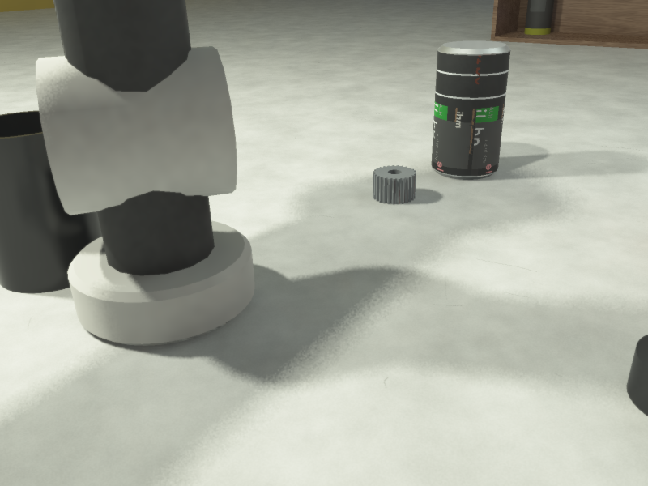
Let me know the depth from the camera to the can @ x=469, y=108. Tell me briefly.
53.8 cm, roughly.
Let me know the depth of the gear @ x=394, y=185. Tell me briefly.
51.1 cm, roughly.
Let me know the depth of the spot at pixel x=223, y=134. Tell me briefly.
30.7 cm, roughly.
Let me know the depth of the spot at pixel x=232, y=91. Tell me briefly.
100.2 cm, roughly.
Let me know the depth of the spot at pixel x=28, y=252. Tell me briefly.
37.9 cm, roughly.
